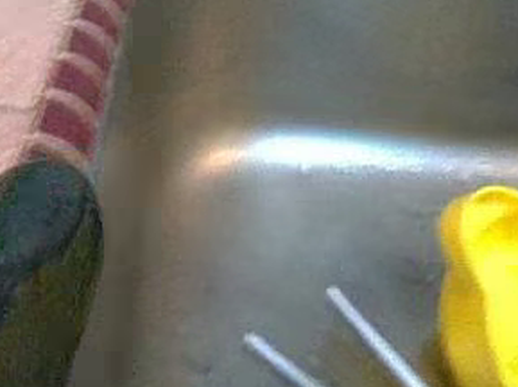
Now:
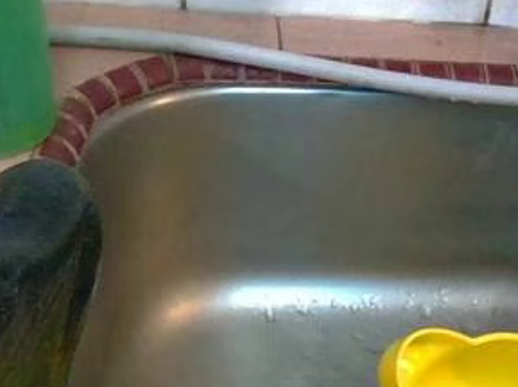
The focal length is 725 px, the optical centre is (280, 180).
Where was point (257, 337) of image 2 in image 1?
[295, 190]
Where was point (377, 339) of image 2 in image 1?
[416, 200]
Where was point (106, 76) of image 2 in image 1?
out of view
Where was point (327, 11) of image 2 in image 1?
out of view
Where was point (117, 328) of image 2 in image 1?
[160, 168]
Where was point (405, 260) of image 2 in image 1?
[450, 123]
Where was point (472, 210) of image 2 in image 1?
out of view
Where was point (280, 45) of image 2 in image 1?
out of view
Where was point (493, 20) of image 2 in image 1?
out of view
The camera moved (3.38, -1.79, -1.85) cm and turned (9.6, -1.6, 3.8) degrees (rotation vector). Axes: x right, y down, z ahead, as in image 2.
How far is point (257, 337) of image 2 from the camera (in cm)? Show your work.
In image 1: (295, 190)
Lens distortion: small
Without the rotation = (295, 190) rotated by (-9.6, 1.6, -3.8) degrees = (320, 311)
Shift in x = 320 - 257 = 63 px
Pixels from centre = 320 - 280 = 40 px
Depth = (focal length * move right - pixels from centre * move ahead) / shift = (725 * 3.38 - 40 * (-1.85)) / 63 = (2450.5 - (-74)) / 63 = 2524.5 / 63 = 40.1 cm
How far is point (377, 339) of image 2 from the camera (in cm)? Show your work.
In image 1: (416, 200)
Lens distortion: small
Without the rotation = (416, 200) rotated by (-9.6, 1.6, -3.8) degrees = (445, 314)
Shift in x = 445 - 377 = 68 px
Pixels from centre = 445 - 280 = 165 px
Depth = (focal length * move right - pixels from centre * move ahead) / shift = (725 * 3.38 - 165 * (-1.85)) / 68 = (2450.5 - (-305.25)) / 68 = 2755.75 / 68 = 40.5 cm
